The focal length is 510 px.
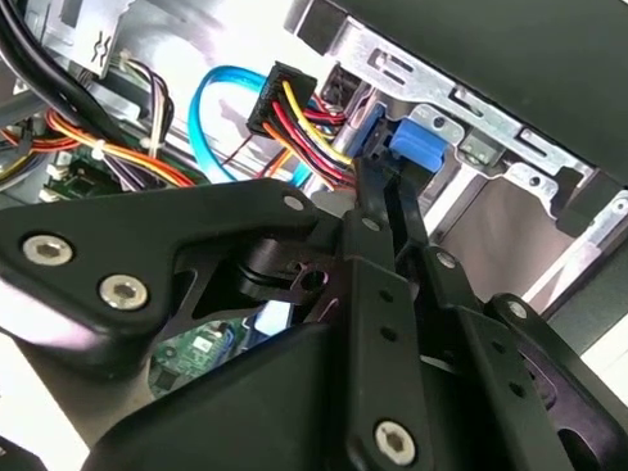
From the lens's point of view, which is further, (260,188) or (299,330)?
(260,188)

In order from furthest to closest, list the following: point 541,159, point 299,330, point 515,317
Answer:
point 541,159 → point 515,317 → point 299,330

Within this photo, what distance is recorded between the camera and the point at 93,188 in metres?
0.33

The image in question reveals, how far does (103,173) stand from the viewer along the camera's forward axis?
0.34m

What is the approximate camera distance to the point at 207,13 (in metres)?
0.30

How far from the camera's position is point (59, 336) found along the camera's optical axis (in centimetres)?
6.9

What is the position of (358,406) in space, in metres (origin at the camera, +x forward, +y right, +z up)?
(0.066, 0.006, -0.022)

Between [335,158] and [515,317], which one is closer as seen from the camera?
[515,317]

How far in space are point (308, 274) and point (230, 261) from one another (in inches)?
0.73

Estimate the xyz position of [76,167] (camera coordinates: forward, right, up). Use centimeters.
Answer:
(33.5, -15.4, 4.4)

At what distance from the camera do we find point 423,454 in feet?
0.21

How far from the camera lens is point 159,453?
58 millimetres

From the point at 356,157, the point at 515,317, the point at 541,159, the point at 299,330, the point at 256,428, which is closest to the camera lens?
the point at 256,428

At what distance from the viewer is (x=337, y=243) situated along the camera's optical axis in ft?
0.39

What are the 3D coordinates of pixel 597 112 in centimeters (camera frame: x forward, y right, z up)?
(12.8, 7.4, 3.2)

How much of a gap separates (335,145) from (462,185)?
0.146 feet

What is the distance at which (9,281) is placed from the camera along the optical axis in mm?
67

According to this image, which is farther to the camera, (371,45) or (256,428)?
(371,45)

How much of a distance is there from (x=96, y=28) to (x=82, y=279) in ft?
0.73

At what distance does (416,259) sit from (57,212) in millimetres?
84

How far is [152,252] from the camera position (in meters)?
0.08

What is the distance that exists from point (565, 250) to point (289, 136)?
0.10 meters
